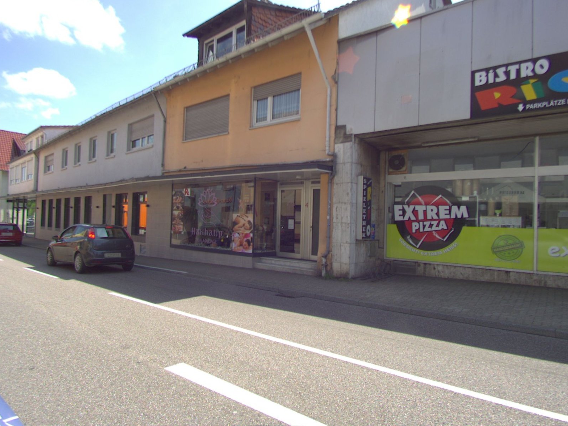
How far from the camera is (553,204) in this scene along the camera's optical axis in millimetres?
11347

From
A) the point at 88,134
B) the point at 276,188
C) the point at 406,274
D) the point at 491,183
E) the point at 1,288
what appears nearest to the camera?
the point at 1,288

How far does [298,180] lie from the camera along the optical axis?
447 inches

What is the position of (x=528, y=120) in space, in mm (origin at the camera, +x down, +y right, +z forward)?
(-1833, 4982, 7542)

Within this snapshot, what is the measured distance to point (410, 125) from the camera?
8311 mm

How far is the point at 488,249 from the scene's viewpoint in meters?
8.59

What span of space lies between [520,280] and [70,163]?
23794 mm

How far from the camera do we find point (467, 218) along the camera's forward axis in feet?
29.2

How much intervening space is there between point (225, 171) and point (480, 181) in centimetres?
733

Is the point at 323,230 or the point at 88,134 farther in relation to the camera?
the point at 88,134

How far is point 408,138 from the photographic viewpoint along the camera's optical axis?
9124mm

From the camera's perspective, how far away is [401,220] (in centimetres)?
974

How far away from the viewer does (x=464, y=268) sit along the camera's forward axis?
8.83 meters

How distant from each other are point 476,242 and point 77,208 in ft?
70.4

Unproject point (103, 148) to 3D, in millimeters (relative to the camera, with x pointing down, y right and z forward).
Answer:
(-3329, -9671, 18361)

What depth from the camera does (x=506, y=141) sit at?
8.84 metres

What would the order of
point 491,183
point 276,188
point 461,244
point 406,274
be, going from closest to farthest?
point 461,244
point 406,274
point 491,183
point 276,188

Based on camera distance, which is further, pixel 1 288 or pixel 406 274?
pixel 406 274

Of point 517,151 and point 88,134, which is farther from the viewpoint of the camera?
point 88,134

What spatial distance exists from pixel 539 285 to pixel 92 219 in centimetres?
1953

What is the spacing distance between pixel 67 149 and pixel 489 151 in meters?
23.3

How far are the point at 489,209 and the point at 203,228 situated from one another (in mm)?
9518

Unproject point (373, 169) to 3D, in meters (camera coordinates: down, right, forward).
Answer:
(-1.16, 2.43, 9.80)
